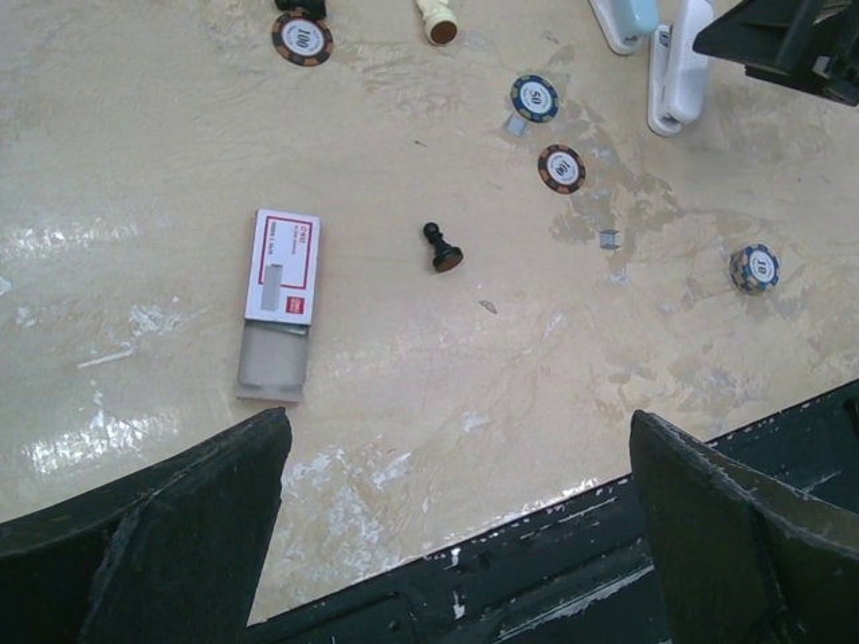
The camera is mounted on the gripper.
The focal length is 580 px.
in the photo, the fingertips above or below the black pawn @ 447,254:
below
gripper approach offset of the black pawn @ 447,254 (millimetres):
206
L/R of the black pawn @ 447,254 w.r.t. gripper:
left
